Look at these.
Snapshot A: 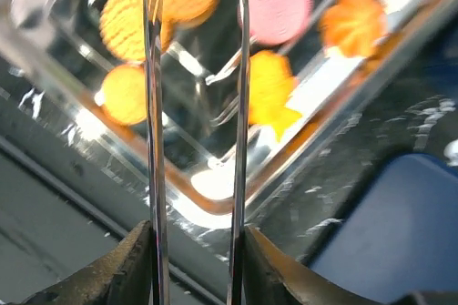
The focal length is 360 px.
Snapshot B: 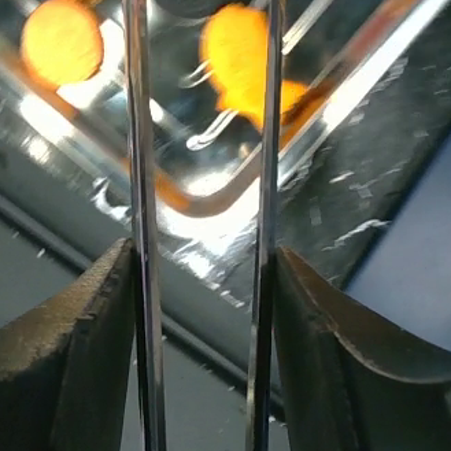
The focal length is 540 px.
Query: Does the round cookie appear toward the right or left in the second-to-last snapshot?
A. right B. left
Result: B
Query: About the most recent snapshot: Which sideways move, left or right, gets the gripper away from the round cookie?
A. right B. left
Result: A
